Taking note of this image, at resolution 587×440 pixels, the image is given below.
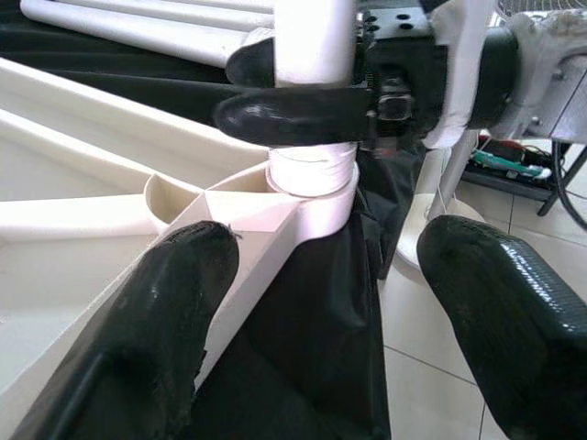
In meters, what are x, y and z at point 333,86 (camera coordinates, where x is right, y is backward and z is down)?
(0.016, -0.164, -0.059)

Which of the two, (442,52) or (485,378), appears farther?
(442,52)

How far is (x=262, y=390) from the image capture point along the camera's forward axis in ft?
0.582

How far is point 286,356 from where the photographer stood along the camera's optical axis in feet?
0.625

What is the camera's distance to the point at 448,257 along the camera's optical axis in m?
0.087

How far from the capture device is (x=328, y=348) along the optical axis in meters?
0.197

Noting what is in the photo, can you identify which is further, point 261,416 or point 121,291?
point 261,416

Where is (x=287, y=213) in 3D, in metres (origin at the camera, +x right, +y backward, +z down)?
(-0.006, -0.214, -0.004)

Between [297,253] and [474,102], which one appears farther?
[297,253]

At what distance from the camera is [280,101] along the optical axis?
6.16 inches

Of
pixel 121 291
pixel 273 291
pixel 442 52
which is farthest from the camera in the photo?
pixel 273 291

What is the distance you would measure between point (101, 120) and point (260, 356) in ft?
0.729

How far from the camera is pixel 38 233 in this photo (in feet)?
0.713

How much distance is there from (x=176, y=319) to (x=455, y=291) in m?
0.060

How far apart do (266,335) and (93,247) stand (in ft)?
0.378

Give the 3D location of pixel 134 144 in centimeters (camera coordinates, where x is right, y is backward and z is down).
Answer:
(-12.3, -27.8, -5.7)

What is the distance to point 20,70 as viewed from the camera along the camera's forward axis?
0.297 metres

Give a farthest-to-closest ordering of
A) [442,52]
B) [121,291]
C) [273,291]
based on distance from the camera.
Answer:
[273,291], [442,52], [121,291]

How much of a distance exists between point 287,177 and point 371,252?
0.078 meters

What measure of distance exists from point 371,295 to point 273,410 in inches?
3.40

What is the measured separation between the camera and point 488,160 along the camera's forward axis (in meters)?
1.079

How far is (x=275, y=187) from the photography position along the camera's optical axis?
21.5 cm

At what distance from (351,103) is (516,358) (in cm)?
11.7
